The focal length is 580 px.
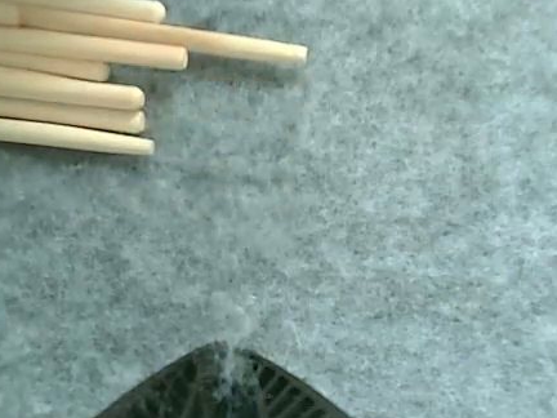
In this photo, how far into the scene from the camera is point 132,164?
0.15 metres

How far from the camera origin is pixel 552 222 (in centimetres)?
14.0

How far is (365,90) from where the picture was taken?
149mm

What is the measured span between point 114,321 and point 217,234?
1.29 inches

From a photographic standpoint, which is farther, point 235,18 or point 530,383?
point 235,18

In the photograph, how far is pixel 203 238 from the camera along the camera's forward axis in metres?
0.14

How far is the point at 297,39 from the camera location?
0.15m

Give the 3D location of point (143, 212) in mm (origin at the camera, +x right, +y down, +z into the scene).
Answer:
(-34, 1, 144)

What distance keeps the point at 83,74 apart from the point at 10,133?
0.92 inches

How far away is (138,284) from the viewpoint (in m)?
0.14

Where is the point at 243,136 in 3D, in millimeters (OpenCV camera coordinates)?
(-9, -18, 148)

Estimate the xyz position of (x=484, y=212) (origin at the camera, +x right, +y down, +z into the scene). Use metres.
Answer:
(0.050, 0.001, 0.142)

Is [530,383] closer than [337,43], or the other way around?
[530,383]

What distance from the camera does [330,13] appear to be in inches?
6.08

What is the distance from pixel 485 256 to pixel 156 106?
90 millimetres

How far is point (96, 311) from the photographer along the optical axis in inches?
5.49

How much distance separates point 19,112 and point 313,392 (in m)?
0.10

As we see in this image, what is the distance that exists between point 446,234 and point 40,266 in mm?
100

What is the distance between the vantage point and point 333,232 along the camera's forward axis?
0.465 ft

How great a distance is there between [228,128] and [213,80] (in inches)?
0.53
